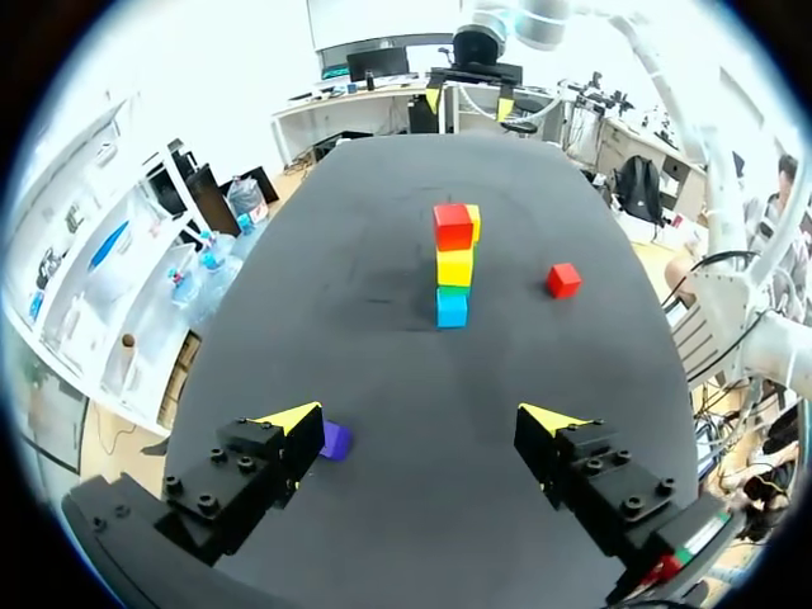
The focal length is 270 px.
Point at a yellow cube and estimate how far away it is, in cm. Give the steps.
Pixel: (454, 265)
Opposite edges: (437, 267), (472, 267)
Apparent size = 472 − 437 = 35 px
Real size ≈ 3.1 cm
Distance = focal length × real size ÷ apparent size = 270 × 3.1 ÷ 35 = 23.9 cm
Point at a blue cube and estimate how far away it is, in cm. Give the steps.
Pixel: (452, 305)
Opposite edges: (452, 294), (452, 326)
Apparent size = 326 − 294 = 32 px
Real size ≈ 3.5 cm
Distance = focal length × real size ÷ apparent size = 270 × 3.5 ÷ 32 = 29.5 cm
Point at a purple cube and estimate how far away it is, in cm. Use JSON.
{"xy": [336, 437], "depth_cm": 19.9}
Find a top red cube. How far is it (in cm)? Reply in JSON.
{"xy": [452, 221], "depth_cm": 21.0}
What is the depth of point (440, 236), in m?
0.217
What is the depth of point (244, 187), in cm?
151.8
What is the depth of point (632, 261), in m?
0.336
